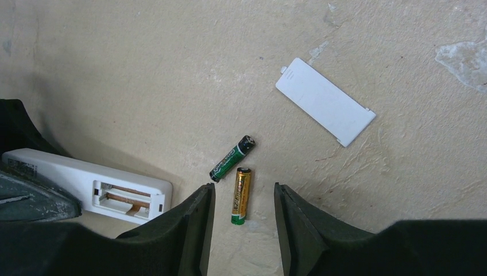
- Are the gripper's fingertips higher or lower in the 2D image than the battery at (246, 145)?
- The gripper's fingertips are lower in the 2D image.
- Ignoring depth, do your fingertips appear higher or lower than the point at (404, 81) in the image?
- In the image, the fingertips appear lower than the point at (404, 81).
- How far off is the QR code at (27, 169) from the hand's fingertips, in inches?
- I estimate 8 in.
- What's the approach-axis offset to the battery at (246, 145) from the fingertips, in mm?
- Close to 35 mm.
